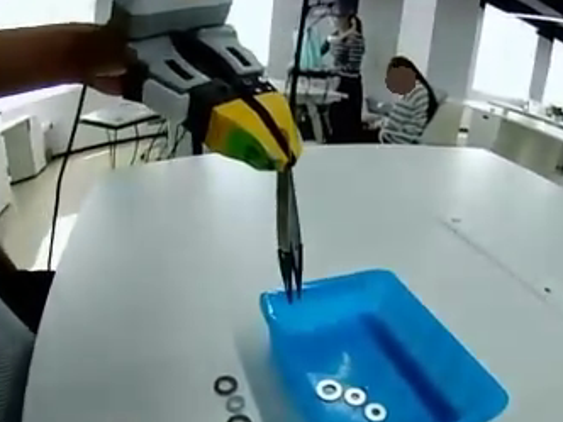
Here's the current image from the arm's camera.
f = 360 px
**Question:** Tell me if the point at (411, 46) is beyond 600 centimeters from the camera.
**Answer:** Nope.

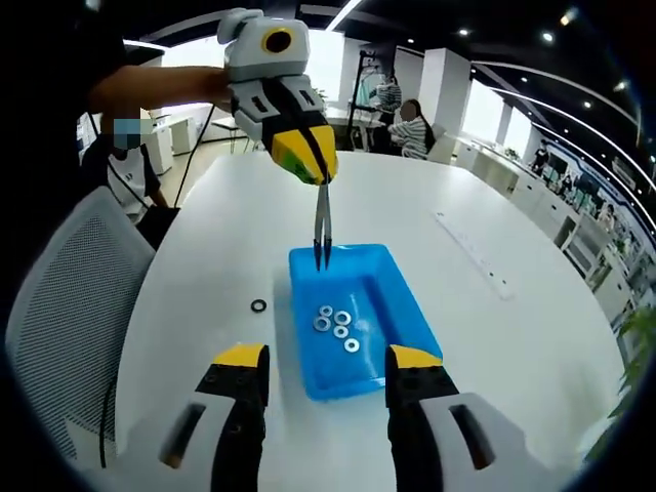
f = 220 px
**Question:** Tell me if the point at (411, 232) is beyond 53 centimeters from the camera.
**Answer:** Nope.

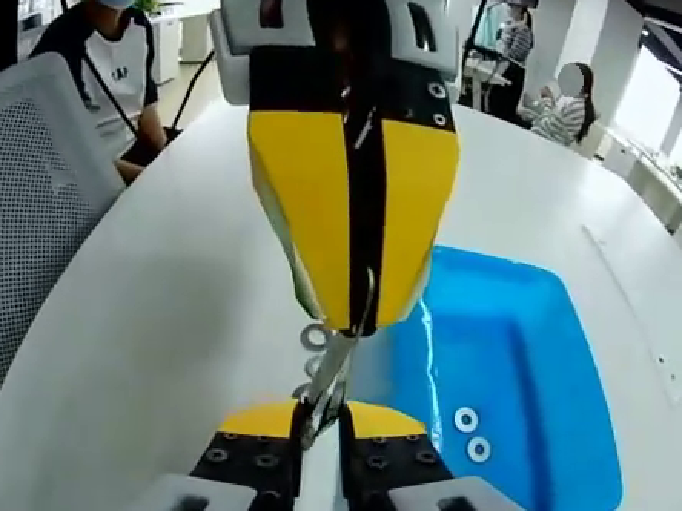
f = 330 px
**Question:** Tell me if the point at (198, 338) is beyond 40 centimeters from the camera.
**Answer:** Nope.

